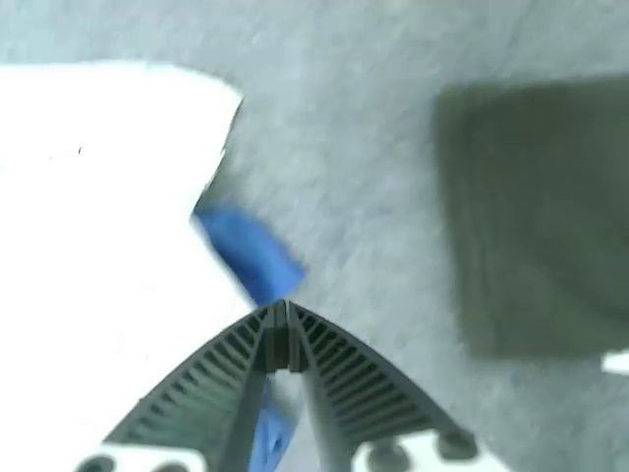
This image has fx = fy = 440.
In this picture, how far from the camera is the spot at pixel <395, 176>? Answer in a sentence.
The z-distance from the camera to the spot at pixel <395, 176> is 26.2 cm.
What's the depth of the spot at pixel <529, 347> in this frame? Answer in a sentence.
The distance between the lens and the spot at pixel <529, 347> is 25.7 cm.
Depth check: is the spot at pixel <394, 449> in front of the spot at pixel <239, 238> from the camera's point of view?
Yes
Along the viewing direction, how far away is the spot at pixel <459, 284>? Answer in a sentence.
The spot at pixel <459, 284> lies at roughly 25.9 cm from the camera.
